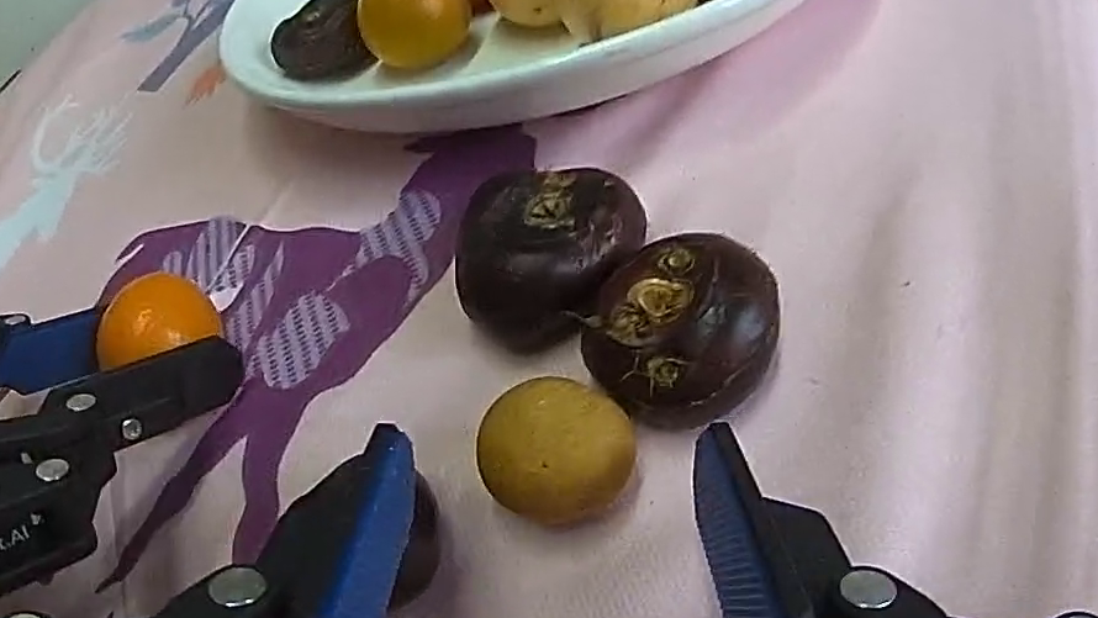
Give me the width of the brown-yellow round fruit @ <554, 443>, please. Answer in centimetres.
It's about 2.8 cm across.

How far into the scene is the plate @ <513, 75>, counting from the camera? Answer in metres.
Maybe 0.179 m.

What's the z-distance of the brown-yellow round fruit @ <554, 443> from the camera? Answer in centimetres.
12.8 cm.

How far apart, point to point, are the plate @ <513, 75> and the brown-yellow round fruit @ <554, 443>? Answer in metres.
Approximately 0.091 m.

